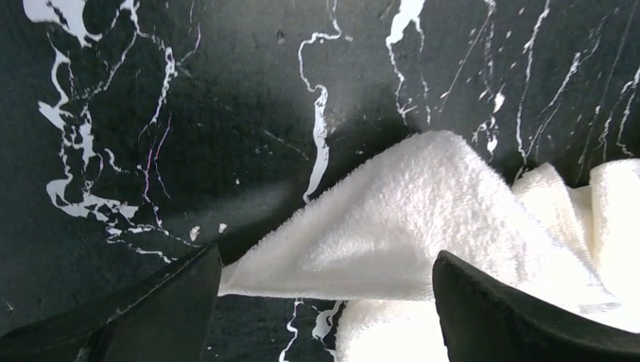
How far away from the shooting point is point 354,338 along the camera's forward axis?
205 millimetres

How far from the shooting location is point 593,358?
0.178ft

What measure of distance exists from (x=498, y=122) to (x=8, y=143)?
20.5cm

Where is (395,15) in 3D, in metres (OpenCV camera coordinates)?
(0.030, -0.065, 0.164)

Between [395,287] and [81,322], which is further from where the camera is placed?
[395,287]

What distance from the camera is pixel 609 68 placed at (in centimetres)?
21.1

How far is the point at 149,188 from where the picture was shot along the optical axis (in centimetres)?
16.2

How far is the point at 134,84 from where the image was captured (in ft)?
0.477

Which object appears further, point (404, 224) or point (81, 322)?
point (404, 224)

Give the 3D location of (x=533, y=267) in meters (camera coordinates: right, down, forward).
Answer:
(0.085, 0.034, 0.158)

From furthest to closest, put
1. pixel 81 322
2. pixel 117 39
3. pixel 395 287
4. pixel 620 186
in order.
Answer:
1. pixel 620 186
2. pixel 395 287
3. pixel 117 39
4. pixel 81 322

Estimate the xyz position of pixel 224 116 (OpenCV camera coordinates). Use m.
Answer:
(-0.036, -0.025, 0.159)

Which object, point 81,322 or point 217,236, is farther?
point 217,236

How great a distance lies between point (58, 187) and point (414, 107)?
0.147 metres

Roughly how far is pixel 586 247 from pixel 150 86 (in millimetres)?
219

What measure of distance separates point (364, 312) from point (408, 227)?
59 millimetres

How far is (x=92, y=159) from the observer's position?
0.151m

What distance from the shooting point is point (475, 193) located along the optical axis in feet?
0.534

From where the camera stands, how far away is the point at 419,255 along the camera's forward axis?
16.5 cm

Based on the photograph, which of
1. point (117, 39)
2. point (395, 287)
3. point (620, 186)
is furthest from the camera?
point (620, 186)

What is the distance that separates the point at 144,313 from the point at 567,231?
0.670 feet

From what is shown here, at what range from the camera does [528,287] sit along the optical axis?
15.8cm

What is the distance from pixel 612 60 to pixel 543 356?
0.204m
